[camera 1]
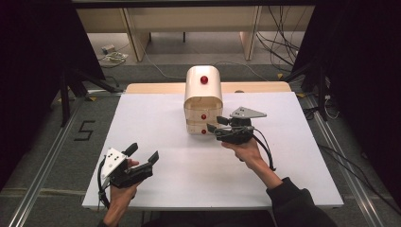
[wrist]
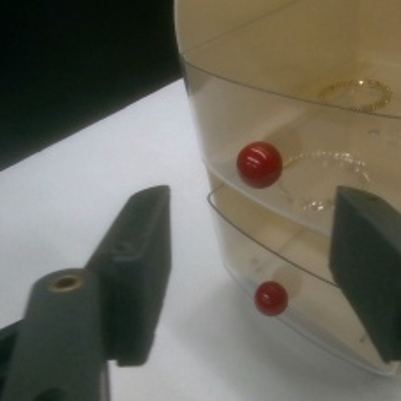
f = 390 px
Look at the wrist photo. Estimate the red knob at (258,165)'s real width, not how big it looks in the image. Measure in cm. The width across the red knob at (258,165) works out to 1.6 centimetres.
